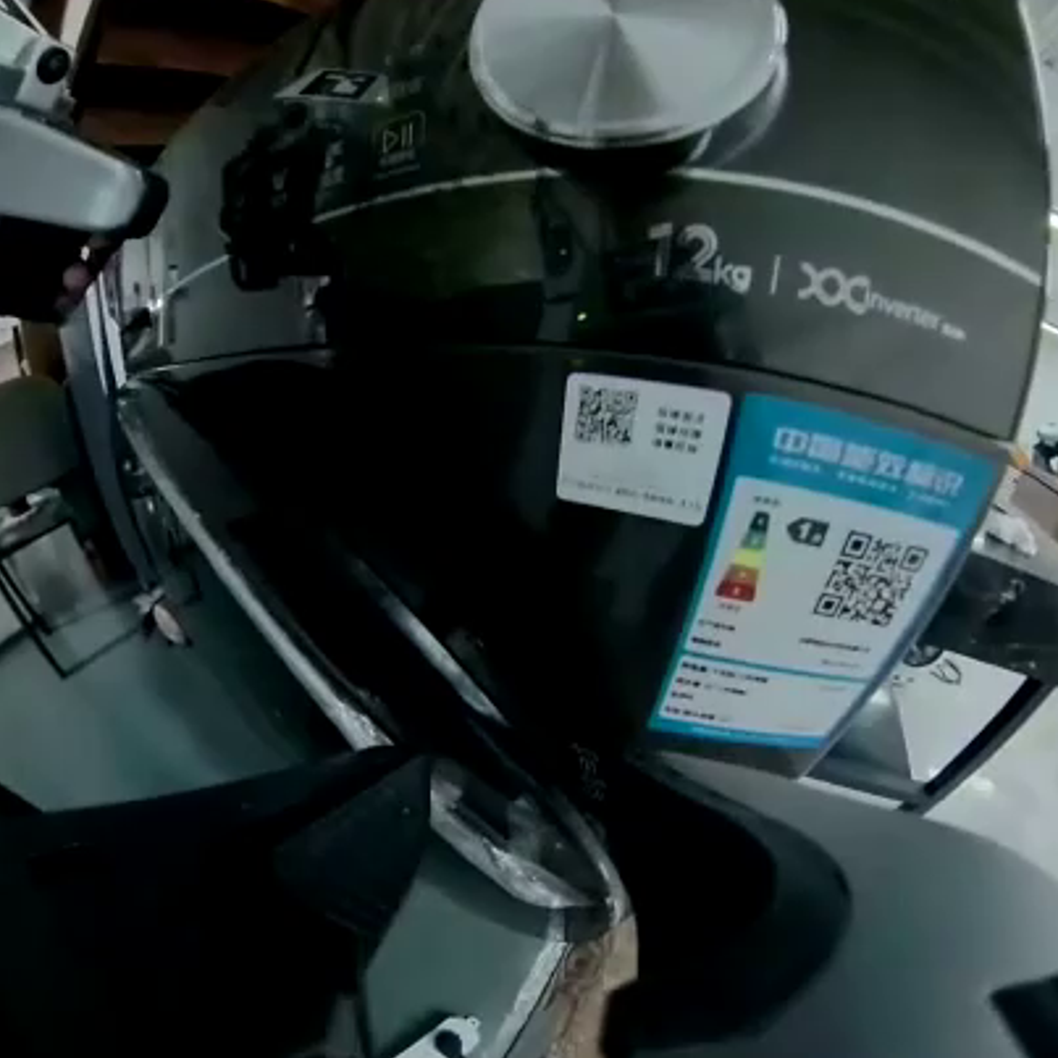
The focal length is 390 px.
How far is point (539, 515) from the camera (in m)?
0.103
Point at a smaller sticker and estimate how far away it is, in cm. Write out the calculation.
Pixel: (641, 447)
Edges: (627, 512), (651, 380)
Apparent size = √((651 - 627)² + (512 - 380)²) = 134 px
Real size ≈ 3.2 cm
Distance = focal length × real size / apparent size = 390 × 3.2 / 134 = 9.3 cm
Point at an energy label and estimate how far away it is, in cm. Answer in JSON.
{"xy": [825, 573], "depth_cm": 8.5}
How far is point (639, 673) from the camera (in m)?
0.118
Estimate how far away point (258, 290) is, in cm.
10.3
